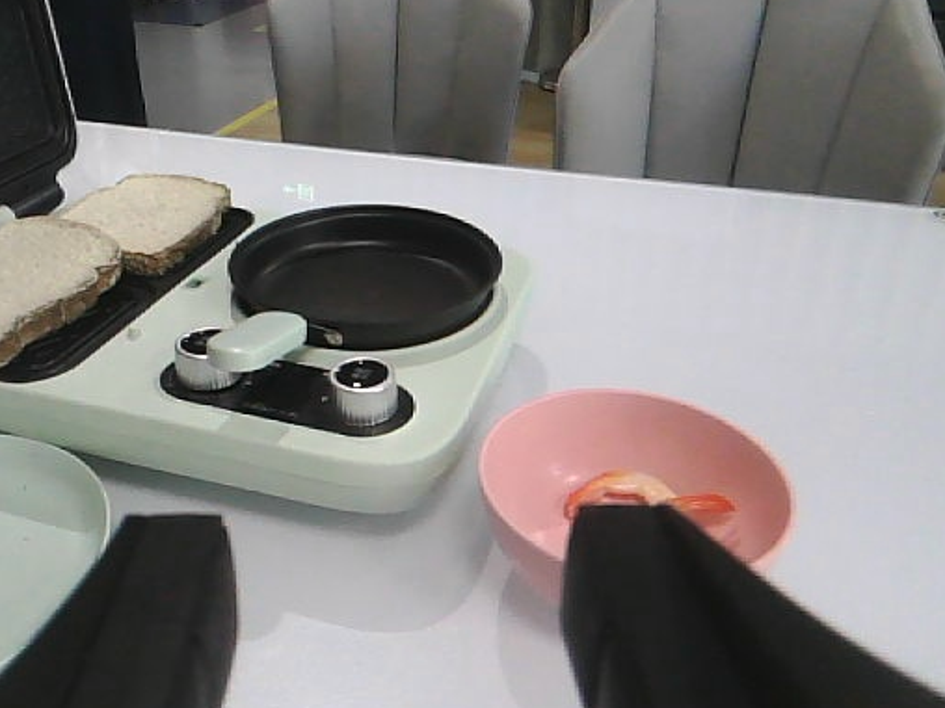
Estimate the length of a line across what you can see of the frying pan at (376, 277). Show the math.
Real span ~ 15.5 cm
Edge pixels: (231, 276), (497, 276)
Span in the image = 497 - 231 = 266 px
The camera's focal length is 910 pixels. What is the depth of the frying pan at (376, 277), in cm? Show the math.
Depth = focal length * real span / span in the image = 910 * 15.5 / 266 = 53.0 cm
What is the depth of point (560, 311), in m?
0.654
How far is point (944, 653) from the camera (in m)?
0.392
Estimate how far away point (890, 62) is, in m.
1.125
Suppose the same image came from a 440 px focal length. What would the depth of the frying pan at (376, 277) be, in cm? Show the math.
Depth = focal length * real span / span in the image = 440 * 15.5 / 266 = 25.6 cm
